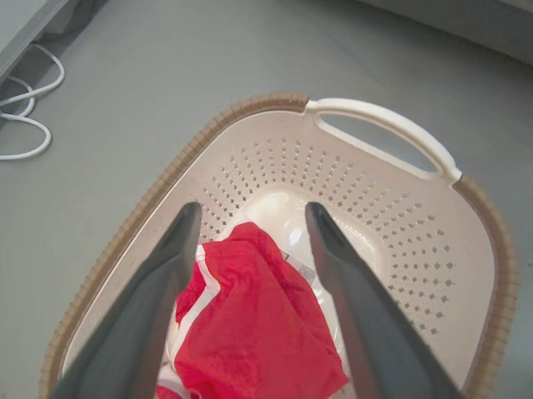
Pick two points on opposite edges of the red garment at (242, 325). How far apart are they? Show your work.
Physical span ≈ 15.1 cm
Opposite edges: (171, 353), (316, 298)
Apparent span = √((316 − 171)² + (353 − 298)²) = 155 px
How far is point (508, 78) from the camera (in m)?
0.358
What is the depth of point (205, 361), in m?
0.218
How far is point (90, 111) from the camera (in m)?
0.415
